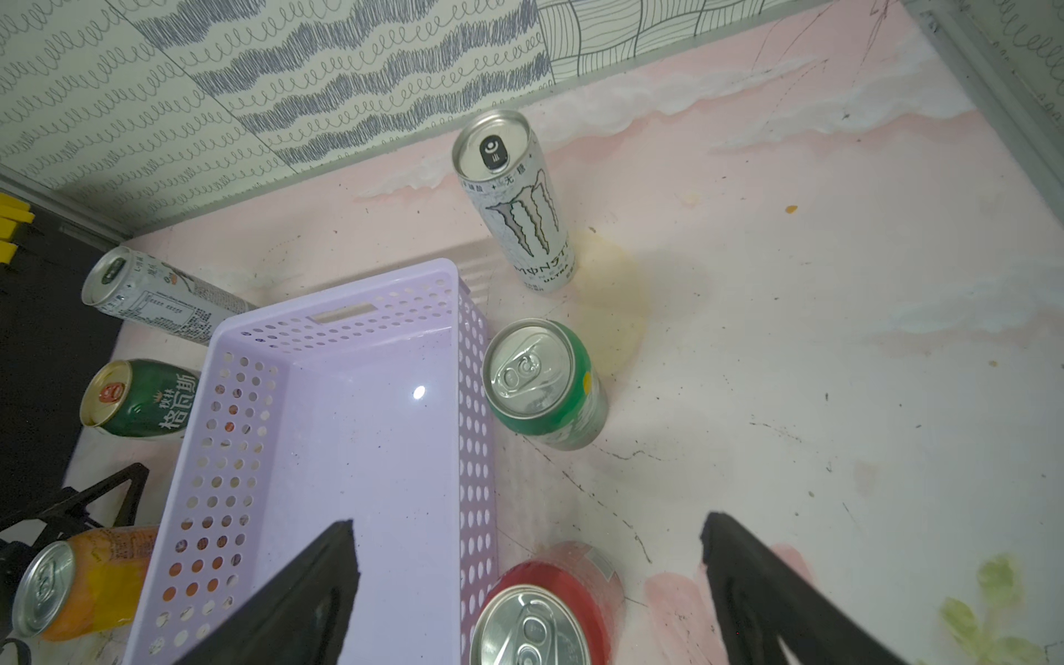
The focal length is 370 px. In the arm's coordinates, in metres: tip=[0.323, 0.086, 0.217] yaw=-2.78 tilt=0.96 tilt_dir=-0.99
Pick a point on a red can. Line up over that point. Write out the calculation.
Red can: at (552, 617)
Where the gripper would land: (610, 530)
Error right in the image ≈ -0.017 m
Error up in the image ≈ -0.031 m
Image right, in the arm's axes = (cos(yaw), sin(yaw)) = (cos(-2.78), sin(-2.78)) = (-0.935, -0.354)
Image up, in the arm's axes = (-sin(yaw), cos(yaw)) = (0.354, -0.935)
Move = error right × image right + error up × image up = -0.017 × (-0.935, -0.354) + (-0.031) × (0.354, -0.935) = (0.005, 0.035) m
New position = tip + move = (0.323, 0.086) + (0.005, 0.035) = (0.328, 0.121) m
Length of the move = √(0.005² + 0.035²) = 0.035 m
Lined up before the move (within 0.02 m)? 0.035 ≥ 0.02, so no
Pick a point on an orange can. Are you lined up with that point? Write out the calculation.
Orange can: at (97, 594)
Where the gripper would land: (610, 530)
Error right in the image ≈ -0.366 m
Error up in the image ≈ -0.042 m
Image right, in the arm's axes = (cos(yaw), sin(yaw)) = (cos(-2.78), sin(-2.78)) = (-0.935, -0.354)
Image up, in the arm's axes = (-sin(yaw), cos(yaw)) = (0.354, -0.935)
Move = error right × image right + error up × image up = -0.366 × (-0.935, -0.354) + (-0.042) × (0.354, -0.935) = (0.327, 0.169) m
New position = tip + move = (0.323, 0.086) + (0.327, 0.169) = (0.650, 0.255) m
Length of the move = √(0.327² + 0.169²) = 0.368 m
Lined up (within 0.02 m)? 0.368 ≥ 0.02, so no
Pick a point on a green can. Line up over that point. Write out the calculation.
Green can: at (138, 395)
Where the gripper would land: (610, 530)
Error right in the image ≈ -0.373 m
Error up in the image ≈ 0.091 m
Image right, in the arm's axes = (cos(yaw), sin(yaw)) = (cos(-2.78), sin(-2.78)) = (-0.935, -0.354)
Image up, in the arm's axes = (-sin(yaw), cos(yaw)) = (0.354, -0.935)
Move = error right × image right + error up × image up = -0.373 × (-0.935, -0.354) + 0.091 × (0.354, -0.935) = (0.381, 0.047) m
New position = tip + move = (0.323, 0.086) + (0.381, 0.047) = (0.704, 0.133) m
Length of the move = √(0.381² + 0.047²) = 0.384 m
Lined up before the move (within 0.02 m)? 0.384 ≥ 0.02, so no
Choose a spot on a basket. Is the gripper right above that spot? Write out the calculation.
Basket: at (338, 423)
Where the gripper would land: (610, 530)
Error right in the image ≈ -0.258 m
Error up in the image ≈ 0.086 m
Image right, in the arm's axes = (cos(yaw), sin(yaw)) = (cos(-2.78), sin(-2.78)) = (-0.935, -0.354)
Image up, in the arm's axes = (-sin(yaw), cos(yaw)) = (0.354, -0.935)
Move = error right × image right + error up × image up = -0.258 × (-0.935, -0.354) + 0.086 × (0.354, -0.935) = (0.272, 0.011) m
New position = tip + move = (0.323, 0.086) + (0.272, 0.011) = (0.595, 0.097) m
Length of the move = √(0.272² + 0.011²) = 0.272 m
Lined up (within 0.02 m)? 0.272 ≥ 0.02, so no
